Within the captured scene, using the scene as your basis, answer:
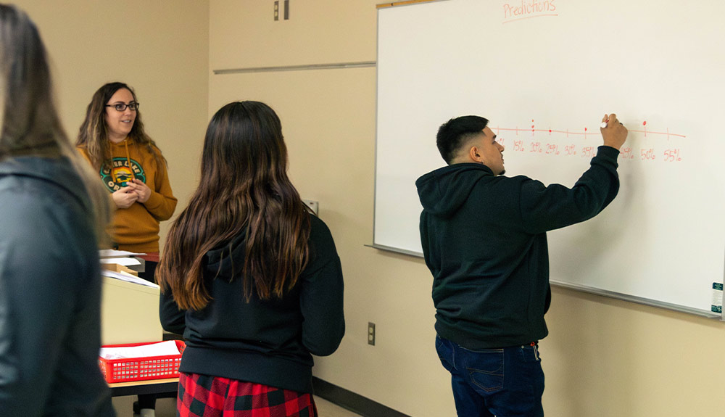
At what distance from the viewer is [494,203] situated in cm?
211

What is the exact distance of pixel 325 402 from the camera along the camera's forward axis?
3.94m

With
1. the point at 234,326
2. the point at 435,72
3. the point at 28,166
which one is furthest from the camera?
the point at 435,72

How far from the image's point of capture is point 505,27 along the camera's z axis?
2.74 m

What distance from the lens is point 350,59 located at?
3.68 metres

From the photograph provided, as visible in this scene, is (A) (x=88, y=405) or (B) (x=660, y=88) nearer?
(A) (x=88, y=405)

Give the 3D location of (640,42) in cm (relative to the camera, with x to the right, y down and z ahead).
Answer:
(94, -56, 231)

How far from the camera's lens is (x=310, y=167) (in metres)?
3.99

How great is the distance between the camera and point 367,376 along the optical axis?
12.2 feet

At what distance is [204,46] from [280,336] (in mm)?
3524

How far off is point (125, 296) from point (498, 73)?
5.47 feet

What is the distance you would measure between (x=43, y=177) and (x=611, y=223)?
200 cm

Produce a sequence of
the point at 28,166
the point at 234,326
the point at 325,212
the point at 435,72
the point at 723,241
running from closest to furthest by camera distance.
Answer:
1. the point at 28,166
2. the point at 234,326
3. the point at 723,241
4. the point at 435,72
5. the point at 325,212

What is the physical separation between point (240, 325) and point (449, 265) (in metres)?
0.85

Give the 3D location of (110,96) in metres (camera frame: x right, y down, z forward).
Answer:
(-1.24, -0.55, 3.36)

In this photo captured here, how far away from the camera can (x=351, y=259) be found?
3760 mm

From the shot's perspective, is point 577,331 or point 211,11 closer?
point 577,331

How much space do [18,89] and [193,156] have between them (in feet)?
13.2

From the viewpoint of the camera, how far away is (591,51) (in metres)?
2.45

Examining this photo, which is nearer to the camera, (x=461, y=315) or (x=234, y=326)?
(x=234, y=326)

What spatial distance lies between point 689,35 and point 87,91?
338 centimetres

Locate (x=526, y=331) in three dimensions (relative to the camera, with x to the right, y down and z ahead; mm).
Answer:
(513, 383, 2129)

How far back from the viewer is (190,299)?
166 centimetres
